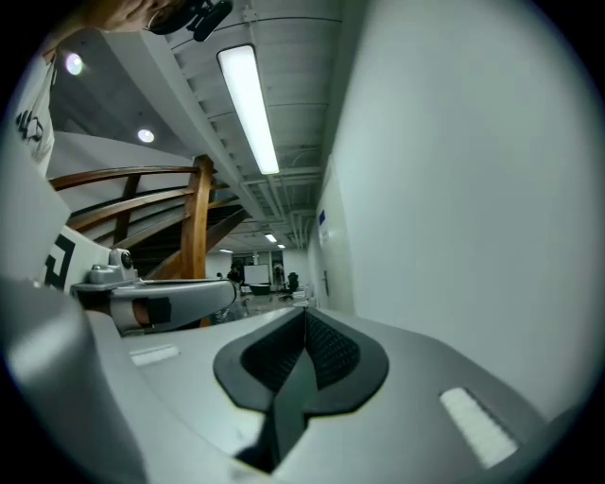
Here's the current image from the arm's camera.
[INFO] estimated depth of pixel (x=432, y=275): 11.7 inches
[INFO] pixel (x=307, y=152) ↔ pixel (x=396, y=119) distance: 54.6 inches
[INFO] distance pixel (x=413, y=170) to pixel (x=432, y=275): 11.5 inches
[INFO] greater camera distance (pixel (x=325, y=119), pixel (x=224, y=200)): pixel (x=224, y=200)
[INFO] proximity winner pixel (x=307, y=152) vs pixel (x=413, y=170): pixel (x=413, y=170)
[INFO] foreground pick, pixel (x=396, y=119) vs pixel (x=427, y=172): pixel (x=427, y=172)
